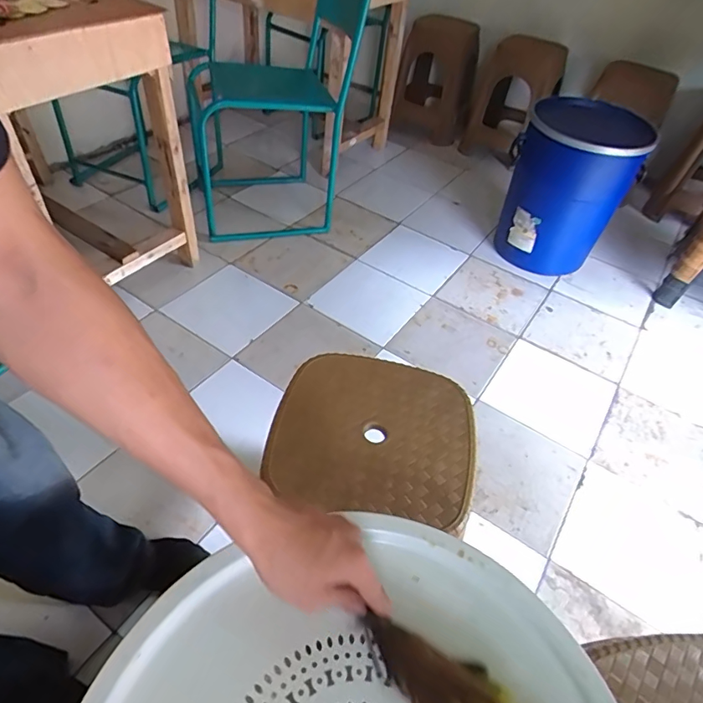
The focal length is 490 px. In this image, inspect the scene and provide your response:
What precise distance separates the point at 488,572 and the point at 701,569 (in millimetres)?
832

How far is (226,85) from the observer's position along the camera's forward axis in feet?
4.839

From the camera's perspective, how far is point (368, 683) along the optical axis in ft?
1.371

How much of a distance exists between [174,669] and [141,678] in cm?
2.6

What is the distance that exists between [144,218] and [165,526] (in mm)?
1103

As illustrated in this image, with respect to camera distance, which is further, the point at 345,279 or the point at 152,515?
the point at 345,279

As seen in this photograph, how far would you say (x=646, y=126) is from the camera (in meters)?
1.502

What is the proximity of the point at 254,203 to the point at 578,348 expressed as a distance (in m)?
1.188

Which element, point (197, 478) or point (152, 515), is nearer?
point (197, 478)

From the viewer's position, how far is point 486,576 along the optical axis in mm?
469

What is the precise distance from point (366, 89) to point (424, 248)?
3.558 feet

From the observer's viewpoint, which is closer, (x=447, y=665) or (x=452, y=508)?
(x=447, y=665)

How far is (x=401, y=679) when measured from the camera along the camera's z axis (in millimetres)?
397

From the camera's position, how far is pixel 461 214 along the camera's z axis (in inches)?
72.96

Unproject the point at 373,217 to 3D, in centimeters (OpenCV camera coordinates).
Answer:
(8.2, -49.5, 178.8)

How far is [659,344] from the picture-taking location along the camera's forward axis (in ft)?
4.788

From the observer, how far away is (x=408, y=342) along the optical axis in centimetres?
141.4

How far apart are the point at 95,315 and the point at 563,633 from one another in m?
0.471

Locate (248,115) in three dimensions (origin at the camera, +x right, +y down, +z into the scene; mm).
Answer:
(-495, -1142, 2343)

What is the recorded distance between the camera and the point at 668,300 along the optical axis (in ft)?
5.124

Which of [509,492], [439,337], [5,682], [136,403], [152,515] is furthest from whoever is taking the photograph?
[439,337]

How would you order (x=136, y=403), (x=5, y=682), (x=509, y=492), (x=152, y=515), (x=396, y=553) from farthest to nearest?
(x=509, y=492) > (x=152, y=515) > (x=5, y=682) > (x=396, y=553) > (x=136, y=403)

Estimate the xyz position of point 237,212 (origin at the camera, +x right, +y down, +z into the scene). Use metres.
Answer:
(-0.401, -0.487, 1.705)
